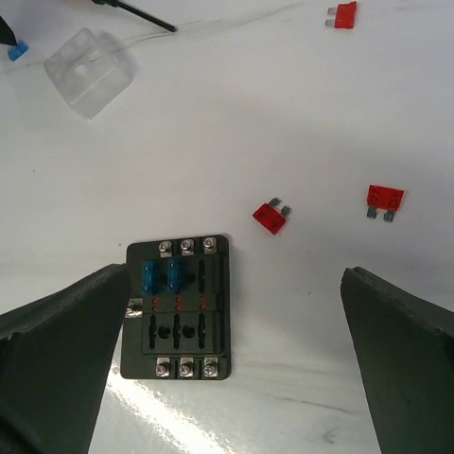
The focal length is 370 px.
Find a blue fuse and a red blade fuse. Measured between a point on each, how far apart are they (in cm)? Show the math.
Blue fuse: at (150, 267), depth ≈ 21.5 cm
Red blade fuse: at (382, 198), depth ≈ 21.4 cm
Gap across the image ≈ 13.9 cm
Depth gap = 21.5 − 21.4 = 0.1 cm
Distance = √(gap across the image² + depth gap²) = √(13.9² + 0.1²) = 13.9 cm
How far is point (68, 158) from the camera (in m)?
0.290
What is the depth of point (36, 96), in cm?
31.8
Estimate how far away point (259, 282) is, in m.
0.223
